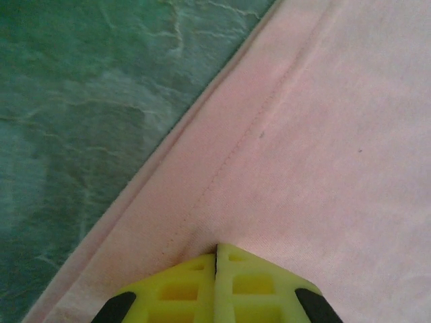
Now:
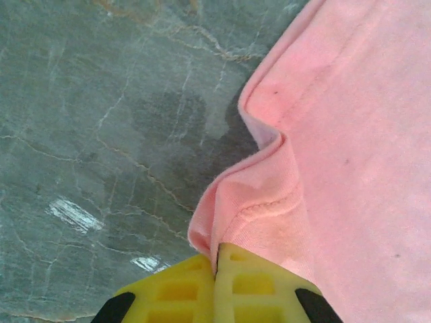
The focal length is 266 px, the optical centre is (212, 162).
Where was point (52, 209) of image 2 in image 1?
out of view
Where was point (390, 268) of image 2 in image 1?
out of view
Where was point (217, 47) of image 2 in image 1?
out of view
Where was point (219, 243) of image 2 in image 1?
moved
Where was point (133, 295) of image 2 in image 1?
on the gripper
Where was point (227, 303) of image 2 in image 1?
on the gripper
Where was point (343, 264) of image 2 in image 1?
out of view
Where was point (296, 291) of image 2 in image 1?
on the gripper
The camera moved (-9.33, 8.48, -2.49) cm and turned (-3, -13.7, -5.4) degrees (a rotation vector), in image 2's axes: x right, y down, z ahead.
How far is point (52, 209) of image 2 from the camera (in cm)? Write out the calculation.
Match in image 1: out of view, so can't triangulate
Depth ≈ 10.3 cm
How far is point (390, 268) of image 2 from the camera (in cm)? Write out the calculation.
Match in image 1: out of view, so can't triangulate
Depth ≈ 12.7 cm
